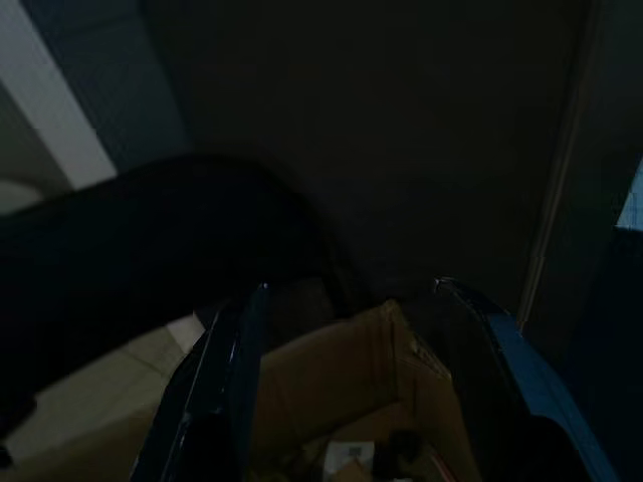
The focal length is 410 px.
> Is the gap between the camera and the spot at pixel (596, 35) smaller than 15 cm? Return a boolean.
False
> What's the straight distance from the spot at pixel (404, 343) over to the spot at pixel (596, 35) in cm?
Roughly 29.9 cm.
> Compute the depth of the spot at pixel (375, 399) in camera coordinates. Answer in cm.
Roughly 49.5 cm.
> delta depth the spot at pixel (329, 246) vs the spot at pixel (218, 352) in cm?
Roughly 42.9 cm.
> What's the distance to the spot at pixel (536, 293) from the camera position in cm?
Roughly 43.8 cm.
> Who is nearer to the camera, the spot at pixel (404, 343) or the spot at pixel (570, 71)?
The spot at pixel (570, 71).
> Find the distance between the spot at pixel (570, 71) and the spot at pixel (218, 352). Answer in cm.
Roughly 32.3 cm.
